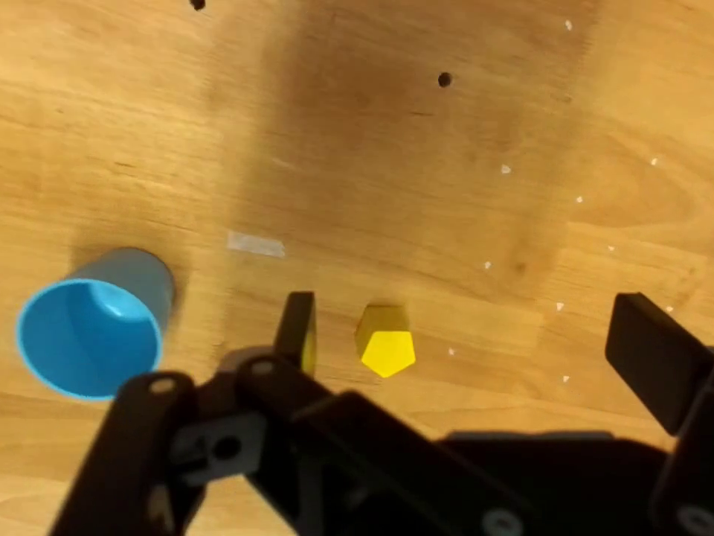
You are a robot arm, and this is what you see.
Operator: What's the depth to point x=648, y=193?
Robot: It's roughly 400 mm from the lens.
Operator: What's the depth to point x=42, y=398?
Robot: It's roughly 418 mm from the lens.
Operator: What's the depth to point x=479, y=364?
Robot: It's roughly 438 mm from the lens.
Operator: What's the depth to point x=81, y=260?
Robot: It's roughly 383 mm from the lens.
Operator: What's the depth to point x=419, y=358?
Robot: It's roughly 431 mm from the lens.
